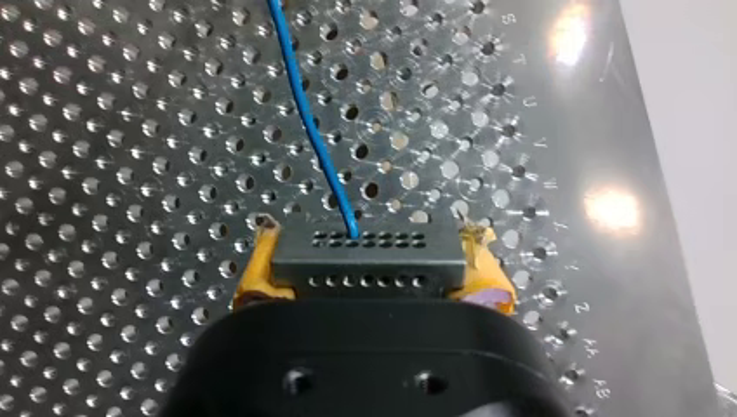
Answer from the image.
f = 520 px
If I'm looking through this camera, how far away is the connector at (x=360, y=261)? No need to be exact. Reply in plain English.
The range from the camera to the connector at (x=360, y=261) is 11 centimetres.

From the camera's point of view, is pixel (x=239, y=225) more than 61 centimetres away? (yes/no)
No.

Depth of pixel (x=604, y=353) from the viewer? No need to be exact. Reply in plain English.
From the viewpoint of this photo, pixel (x=604, y=353) is 25 centimetres away.

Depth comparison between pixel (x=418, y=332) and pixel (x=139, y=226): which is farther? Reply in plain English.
Measured from the camera, the farther of pixel (x=418, y=332) and pixel (x=139, y=226) is pixel (x=139, y=226).

